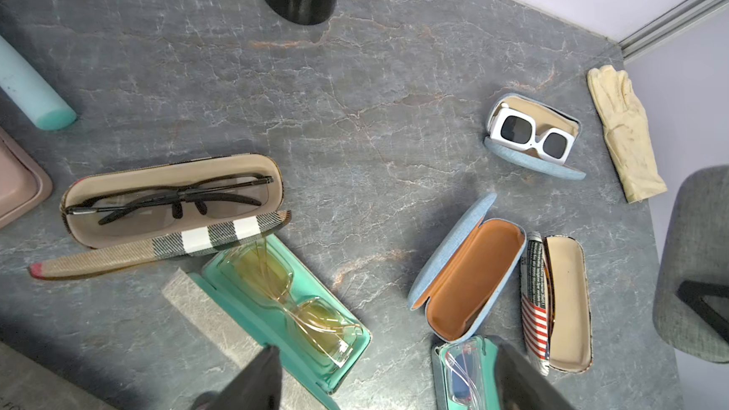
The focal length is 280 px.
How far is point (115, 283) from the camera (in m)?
0.236
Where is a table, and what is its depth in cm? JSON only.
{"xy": [367, 84], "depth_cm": 35.6}
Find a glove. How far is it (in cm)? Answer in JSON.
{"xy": [625, 137], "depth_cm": 51.9}
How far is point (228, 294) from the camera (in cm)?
25.4
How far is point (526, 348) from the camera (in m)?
0.367
